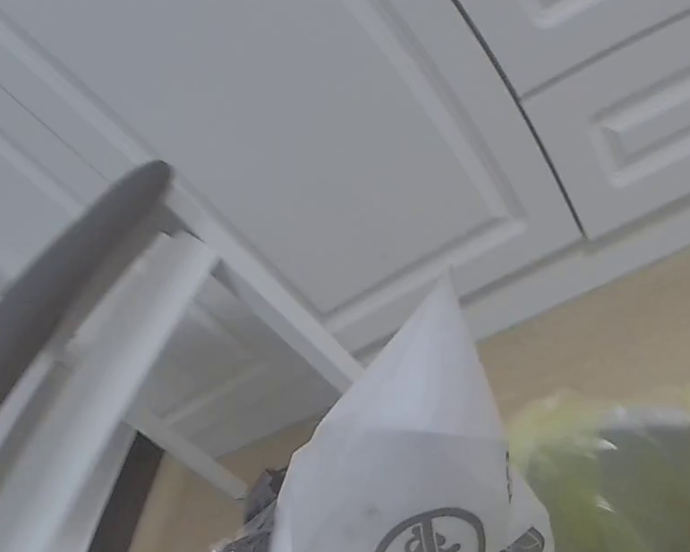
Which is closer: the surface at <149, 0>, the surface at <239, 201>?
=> The surface at <149, 0>
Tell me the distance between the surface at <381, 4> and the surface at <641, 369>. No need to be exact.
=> Around 44 centimetres
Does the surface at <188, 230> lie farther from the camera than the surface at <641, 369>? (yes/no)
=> No
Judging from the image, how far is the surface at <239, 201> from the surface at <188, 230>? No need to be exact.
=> Around 17 centimetres
